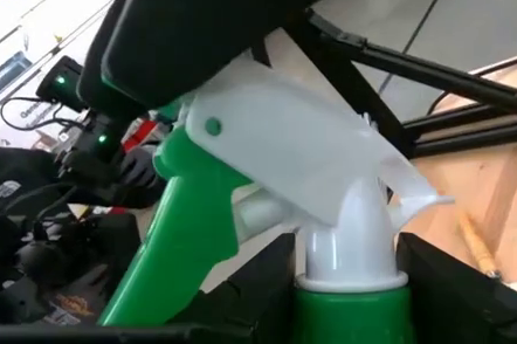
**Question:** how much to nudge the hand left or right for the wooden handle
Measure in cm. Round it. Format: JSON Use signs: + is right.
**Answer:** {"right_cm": 16}

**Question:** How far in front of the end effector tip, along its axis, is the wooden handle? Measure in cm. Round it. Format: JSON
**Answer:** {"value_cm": 25}

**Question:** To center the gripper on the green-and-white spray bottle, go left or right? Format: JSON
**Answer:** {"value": "left"}

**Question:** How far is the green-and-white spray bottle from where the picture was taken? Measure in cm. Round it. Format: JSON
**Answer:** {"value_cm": 9}

